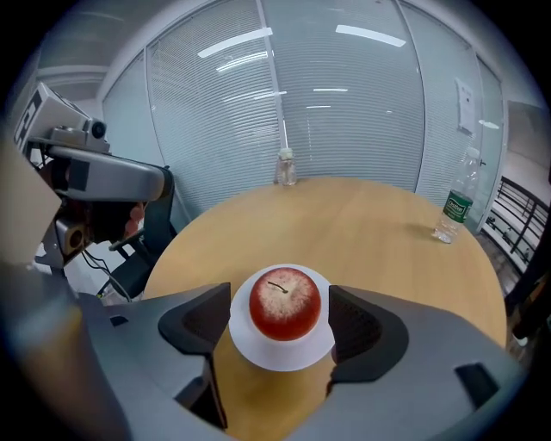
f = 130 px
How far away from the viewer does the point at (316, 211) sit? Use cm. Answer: 39
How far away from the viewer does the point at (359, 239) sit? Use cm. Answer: 26
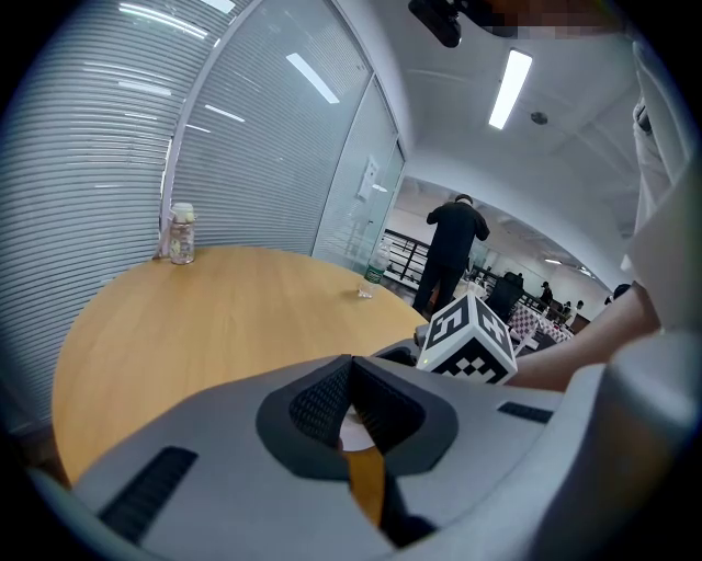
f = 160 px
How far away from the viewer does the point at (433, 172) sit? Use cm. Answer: 248
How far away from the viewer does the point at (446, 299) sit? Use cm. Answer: 182
